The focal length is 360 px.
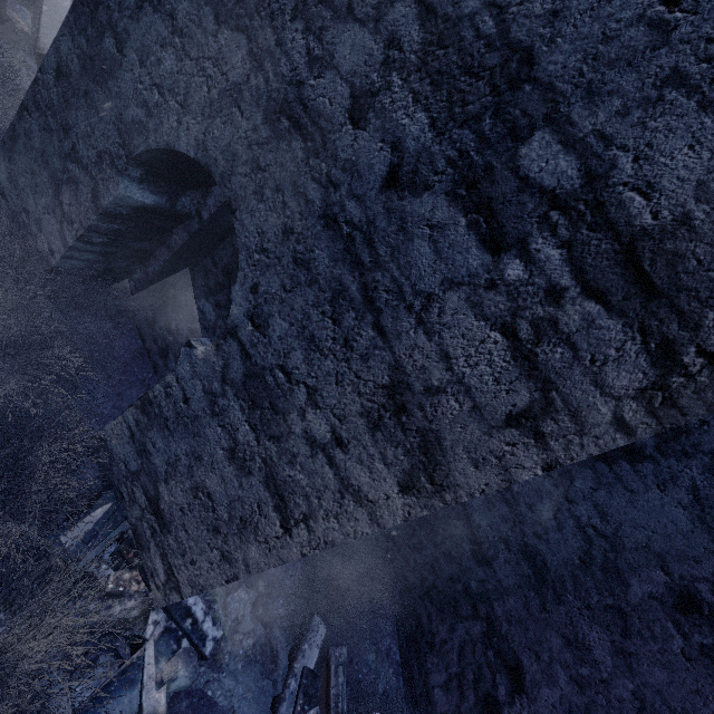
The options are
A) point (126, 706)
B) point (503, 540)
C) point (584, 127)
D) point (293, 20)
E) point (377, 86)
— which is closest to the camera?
point (584, 127)

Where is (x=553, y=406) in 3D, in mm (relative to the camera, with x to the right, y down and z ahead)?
(672, 169, 1219)

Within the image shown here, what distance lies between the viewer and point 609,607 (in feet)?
10.4

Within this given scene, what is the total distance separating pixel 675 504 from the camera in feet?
9.97

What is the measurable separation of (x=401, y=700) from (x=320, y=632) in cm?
115

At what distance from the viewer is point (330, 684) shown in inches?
117

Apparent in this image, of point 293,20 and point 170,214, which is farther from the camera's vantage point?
point 170,214

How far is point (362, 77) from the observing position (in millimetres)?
1413

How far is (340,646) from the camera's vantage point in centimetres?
318

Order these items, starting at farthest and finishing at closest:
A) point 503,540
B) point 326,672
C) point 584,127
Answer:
point 503,540, point 326,672, point 584,127

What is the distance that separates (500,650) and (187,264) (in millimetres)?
4624

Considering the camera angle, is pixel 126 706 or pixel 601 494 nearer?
pixel 126 706

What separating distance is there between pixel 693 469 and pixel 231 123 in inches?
164

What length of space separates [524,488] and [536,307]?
9.68 feet

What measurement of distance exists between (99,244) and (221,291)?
829mm

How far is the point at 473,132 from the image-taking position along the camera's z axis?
1.26m

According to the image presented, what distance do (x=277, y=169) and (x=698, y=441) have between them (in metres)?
3.78

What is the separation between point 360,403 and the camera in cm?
153

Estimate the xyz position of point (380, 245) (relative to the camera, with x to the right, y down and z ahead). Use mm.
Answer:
(97, -447, 1437)

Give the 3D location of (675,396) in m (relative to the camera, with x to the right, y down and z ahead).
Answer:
(0.96, 0.12, 1.08)

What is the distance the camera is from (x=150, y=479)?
2195 mm

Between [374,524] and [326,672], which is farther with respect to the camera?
[326,672]

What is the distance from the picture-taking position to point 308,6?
1485 mm
